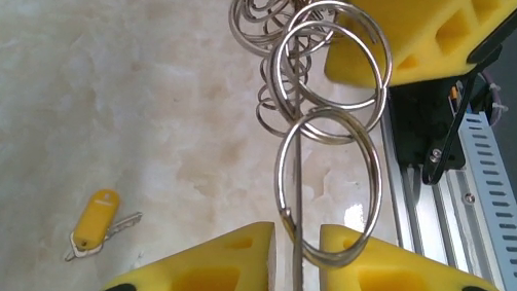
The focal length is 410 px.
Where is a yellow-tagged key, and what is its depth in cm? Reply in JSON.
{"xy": [88, 235], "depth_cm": 30.3}
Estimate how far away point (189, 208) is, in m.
0.34
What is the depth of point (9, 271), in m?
0.28
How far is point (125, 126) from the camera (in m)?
0.37
